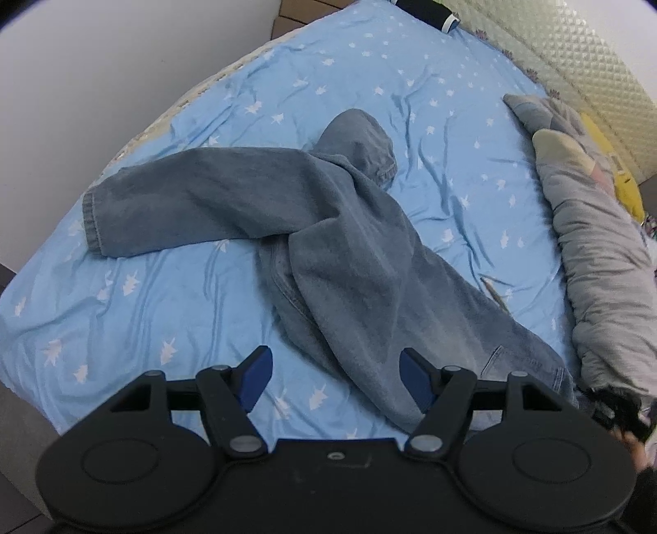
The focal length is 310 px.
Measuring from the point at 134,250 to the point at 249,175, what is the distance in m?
0.178

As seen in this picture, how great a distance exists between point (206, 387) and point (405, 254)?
1.171ft

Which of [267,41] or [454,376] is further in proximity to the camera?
[267,41]

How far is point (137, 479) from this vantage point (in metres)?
0.041

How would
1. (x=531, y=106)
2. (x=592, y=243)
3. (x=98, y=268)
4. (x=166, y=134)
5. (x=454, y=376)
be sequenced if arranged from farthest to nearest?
(x=531, y=106) → (x=592, y=243) → (x=166, y=134) → (x=98, y=268) → (x=454, y=376)

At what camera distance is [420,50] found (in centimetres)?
74.2

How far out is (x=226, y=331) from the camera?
35.0cm

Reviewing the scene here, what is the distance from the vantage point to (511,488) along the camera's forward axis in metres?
0.041

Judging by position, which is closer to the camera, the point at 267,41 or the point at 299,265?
the point at 299,265

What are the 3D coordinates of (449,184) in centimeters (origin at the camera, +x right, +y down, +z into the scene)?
(20.8, -18.1, 52.0)

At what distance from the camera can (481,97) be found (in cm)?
73.9

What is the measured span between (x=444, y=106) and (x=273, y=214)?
0.589 meters

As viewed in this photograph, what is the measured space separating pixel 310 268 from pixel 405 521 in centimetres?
30.4

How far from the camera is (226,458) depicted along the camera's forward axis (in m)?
0.056

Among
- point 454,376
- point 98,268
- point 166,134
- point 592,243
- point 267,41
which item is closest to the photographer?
point 454,376

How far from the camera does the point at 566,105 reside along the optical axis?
2.864 feet

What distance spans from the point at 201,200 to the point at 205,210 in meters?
0.015

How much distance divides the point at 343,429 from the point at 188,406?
0.305 metres

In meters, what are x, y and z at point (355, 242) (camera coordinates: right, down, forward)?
(0.020, -0.041, 0.315)

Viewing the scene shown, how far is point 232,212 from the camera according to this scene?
34.7cm

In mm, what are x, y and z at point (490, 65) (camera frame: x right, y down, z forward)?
(637, -897, 905)

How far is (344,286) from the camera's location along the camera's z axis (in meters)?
0.335
